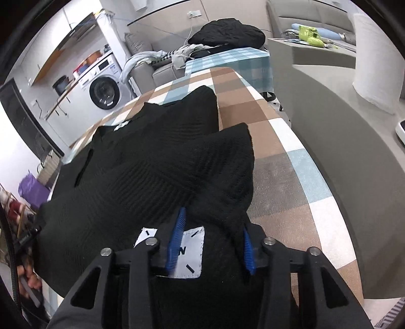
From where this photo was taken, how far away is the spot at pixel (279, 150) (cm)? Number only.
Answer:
17.3
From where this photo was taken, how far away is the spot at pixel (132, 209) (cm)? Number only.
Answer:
14.2
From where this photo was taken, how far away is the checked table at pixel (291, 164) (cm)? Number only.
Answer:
15.7
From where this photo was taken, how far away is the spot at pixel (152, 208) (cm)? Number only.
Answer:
14.0
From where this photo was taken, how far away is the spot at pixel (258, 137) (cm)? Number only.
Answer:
19.5
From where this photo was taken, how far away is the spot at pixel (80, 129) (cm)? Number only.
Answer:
203.4
